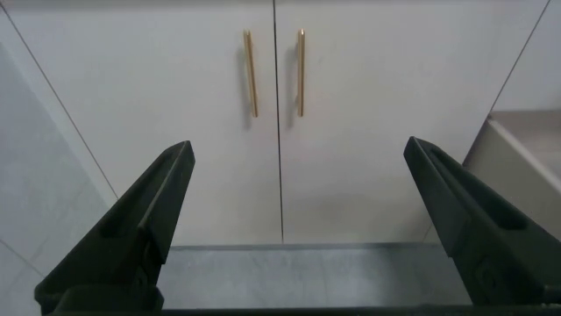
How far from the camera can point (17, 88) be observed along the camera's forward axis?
426 mm

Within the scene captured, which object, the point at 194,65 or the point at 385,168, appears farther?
the point at 385,168

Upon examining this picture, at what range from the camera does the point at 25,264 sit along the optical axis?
450 millimetres

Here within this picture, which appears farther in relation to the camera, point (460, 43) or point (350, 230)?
point (350, 230)

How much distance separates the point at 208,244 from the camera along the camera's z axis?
72.9 centimetres

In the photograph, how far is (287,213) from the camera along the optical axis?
63.9 cm

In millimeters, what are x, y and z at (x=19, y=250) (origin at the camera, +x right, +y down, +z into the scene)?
(-398, 137, 441)

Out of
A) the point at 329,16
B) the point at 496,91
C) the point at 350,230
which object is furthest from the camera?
the point at 350,230

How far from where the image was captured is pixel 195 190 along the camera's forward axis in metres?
0.588

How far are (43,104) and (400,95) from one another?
57.2 centimetres

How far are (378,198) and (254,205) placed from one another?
26.4 centimetres

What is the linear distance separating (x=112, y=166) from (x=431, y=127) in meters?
0.583

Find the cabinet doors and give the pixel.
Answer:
(368, 131)

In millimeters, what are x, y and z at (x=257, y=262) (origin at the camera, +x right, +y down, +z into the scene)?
(-61, 287, 814)

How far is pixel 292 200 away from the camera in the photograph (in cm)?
61.0

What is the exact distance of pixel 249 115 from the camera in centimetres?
47.1

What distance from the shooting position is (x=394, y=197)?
2.017 ft

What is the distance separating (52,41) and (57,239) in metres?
0.342
